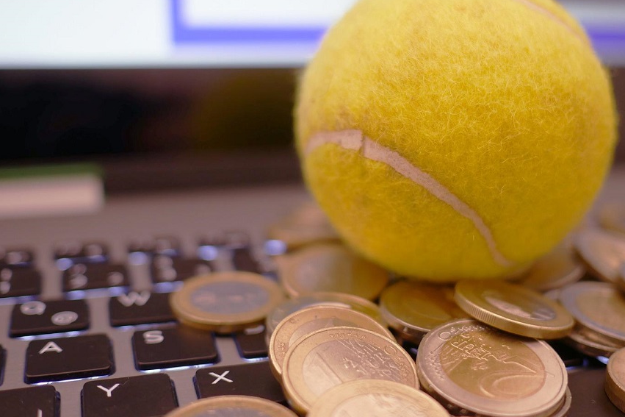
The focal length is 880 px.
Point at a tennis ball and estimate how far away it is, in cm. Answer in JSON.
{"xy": [456, 123], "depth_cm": 17.0}
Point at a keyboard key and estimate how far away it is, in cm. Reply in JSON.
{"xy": [6, 415], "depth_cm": 14.3}
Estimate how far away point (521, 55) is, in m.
0.17
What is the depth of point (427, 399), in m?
0.15
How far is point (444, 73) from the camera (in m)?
0.17
